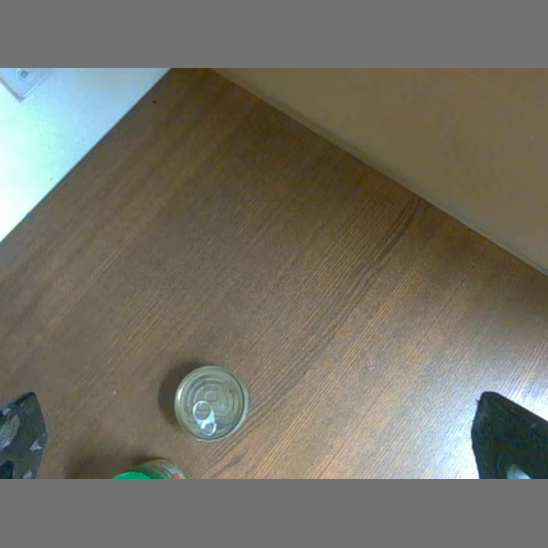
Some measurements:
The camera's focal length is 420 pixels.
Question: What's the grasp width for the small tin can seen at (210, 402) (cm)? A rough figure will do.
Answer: about 8cm

